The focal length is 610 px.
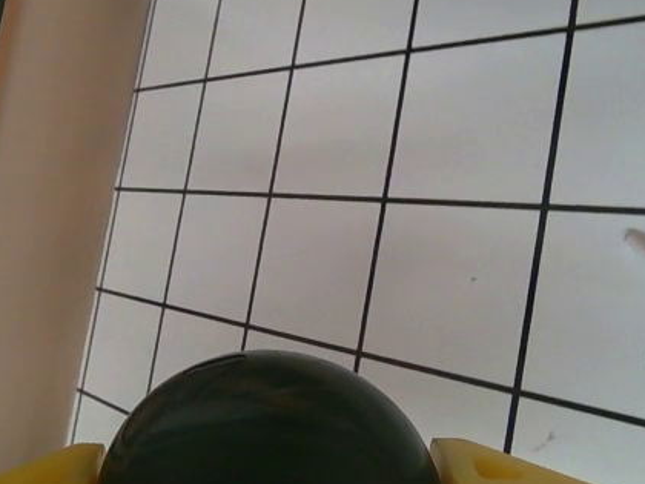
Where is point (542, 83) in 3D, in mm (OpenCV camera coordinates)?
(122, -88, 354)

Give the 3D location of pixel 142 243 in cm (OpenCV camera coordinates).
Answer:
(-16.6, 0.1, 54.5)

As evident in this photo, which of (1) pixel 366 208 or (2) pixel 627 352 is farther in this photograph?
(1) pixel 366 208

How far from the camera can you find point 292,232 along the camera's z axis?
44.2 centimetres

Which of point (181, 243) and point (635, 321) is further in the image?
point (181, 243)

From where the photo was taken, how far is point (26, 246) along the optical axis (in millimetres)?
592

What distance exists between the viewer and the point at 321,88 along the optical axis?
0.448m

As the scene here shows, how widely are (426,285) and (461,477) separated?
29.9 centimetres

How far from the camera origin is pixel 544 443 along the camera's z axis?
0.320 m

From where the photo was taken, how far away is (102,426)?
53.5 centimetres

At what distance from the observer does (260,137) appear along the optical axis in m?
0.477

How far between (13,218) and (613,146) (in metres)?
0.524

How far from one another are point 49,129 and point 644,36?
0.526 meters

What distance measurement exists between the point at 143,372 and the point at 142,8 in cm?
42.4

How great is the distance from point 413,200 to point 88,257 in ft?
1.279

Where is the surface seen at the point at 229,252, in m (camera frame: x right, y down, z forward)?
(-0.074, 0.009, 0.475)

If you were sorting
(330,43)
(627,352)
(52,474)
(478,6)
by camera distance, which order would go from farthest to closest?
(330,43)
(478,6)
(627,352)
(52,474)

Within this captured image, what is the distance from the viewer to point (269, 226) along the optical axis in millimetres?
456

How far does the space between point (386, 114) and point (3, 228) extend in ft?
1.311

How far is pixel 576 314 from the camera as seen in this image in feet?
1.057

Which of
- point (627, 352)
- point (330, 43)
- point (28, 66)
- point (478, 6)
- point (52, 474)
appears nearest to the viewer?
point (52, 474)

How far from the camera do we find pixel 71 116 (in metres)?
0.624

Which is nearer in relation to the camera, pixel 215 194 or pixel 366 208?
pixel 366 208
